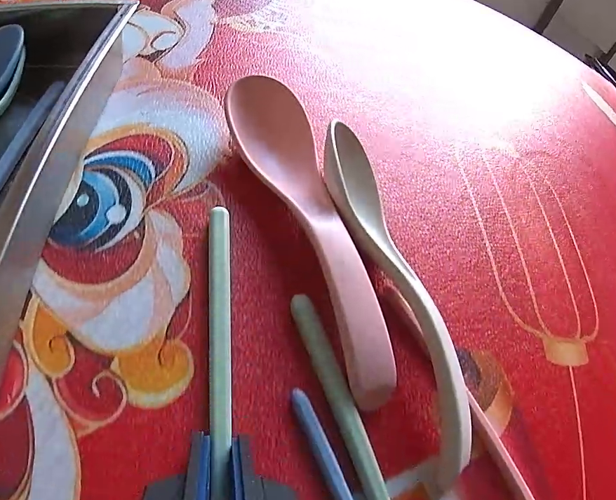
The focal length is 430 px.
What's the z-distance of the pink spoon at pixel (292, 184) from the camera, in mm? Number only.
166
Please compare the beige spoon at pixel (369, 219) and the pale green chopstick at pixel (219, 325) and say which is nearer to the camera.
pale green chopstick
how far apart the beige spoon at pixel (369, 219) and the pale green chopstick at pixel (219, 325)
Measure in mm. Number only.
66
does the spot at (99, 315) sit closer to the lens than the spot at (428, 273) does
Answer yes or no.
Yes
